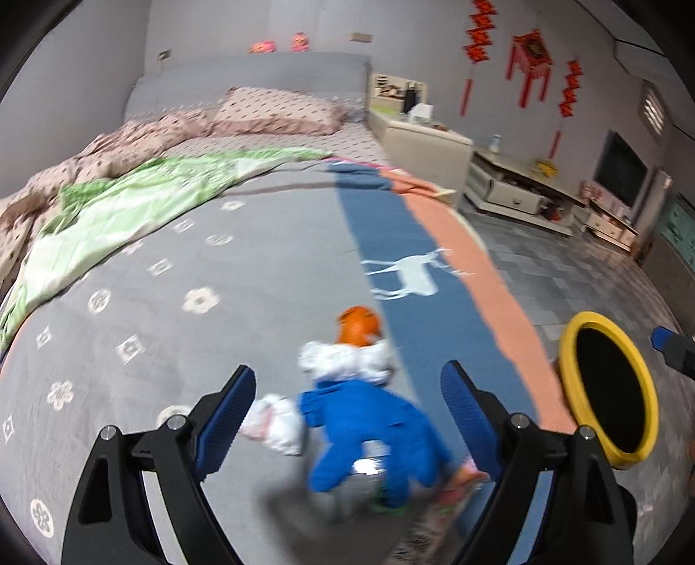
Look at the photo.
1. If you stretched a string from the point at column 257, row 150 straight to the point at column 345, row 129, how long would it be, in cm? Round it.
~64 cm.
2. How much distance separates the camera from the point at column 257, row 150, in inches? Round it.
~38 in.
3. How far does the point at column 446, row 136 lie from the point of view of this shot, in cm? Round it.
~104 cm.
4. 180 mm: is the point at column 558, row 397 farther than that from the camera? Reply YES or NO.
YES.
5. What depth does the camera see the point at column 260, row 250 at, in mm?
~388 mm.
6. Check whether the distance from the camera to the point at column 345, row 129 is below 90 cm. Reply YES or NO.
NO.
